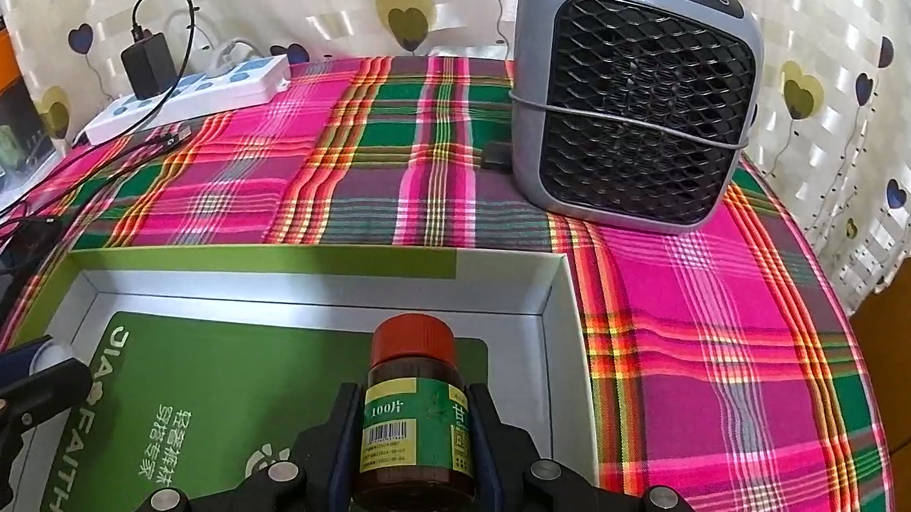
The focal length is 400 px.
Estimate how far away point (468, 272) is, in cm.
13.8
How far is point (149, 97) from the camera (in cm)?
31.9
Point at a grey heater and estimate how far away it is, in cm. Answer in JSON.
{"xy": [639, 64], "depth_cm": 11.6}
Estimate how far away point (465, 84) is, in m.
0.307
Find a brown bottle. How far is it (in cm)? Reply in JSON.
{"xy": [417, 458], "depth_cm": 8.6}
